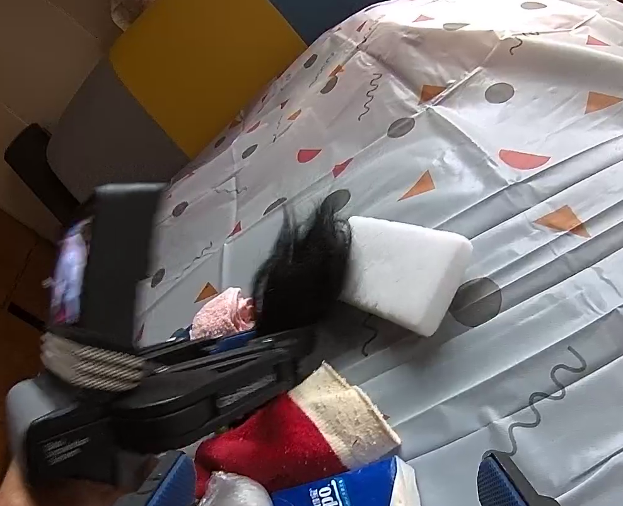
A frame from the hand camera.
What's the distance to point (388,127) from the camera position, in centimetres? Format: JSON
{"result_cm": 35.8}

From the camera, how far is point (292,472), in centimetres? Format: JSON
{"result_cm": 17.2}

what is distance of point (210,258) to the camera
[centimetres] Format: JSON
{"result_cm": 41.1}

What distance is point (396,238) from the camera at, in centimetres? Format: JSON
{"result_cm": 21.8}

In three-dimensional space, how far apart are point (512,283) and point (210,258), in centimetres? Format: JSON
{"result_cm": 31.0}

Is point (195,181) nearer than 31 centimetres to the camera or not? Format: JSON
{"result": false}

